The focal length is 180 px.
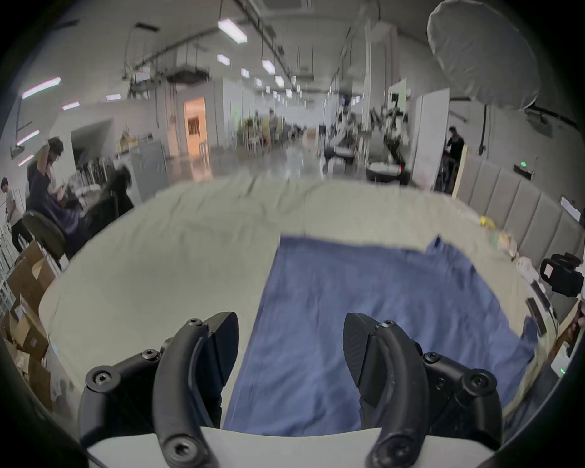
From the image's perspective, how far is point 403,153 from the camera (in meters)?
3.150

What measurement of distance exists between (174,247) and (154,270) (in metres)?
0.096

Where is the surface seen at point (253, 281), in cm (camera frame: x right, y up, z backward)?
(-7.9, -9.6, -34.7)

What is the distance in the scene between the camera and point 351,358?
0.088 meters

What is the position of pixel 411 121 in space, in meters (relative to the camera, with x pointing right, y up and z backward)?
(2.464, 2.342, -2.667)

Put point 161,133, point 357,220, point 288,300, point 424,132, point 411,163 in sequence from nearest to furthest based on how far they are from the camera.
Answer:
1. point 288,300
2. point 357,220
3. point 424,132
4. point 411,163
5. point 161,133

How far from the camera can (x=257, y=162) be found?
13.118 feet

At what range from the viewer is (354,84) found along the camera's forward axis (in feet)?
15.717

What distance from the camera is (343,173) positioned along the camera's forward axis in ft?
10.249

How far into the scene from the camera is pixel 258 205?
0.649 m

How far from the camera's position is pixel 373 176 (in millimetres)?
2495

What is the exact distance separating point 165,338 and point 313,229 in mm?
449

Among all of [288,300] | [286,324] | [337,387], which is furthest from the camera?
[288,300]

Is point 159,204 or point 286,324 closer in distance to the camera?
point 286,324

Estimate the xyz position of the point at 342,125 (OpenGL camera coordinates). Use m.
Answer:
(1.087, 2.359, -3.332)

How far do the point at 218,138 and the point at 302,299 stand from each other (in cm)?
716.9

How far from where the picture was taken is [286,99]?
5417 mm

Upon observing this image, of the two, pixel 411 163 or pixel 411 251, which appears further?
pixel 411 163

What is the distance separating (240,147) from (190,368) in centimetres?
698.0

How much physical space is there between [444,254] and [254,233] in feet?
1.907

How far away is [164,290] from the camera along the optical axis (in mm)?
308

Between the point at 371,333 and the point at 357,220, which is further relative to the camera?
the point at 357,220

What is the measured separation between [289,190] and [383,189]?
514 millimetres
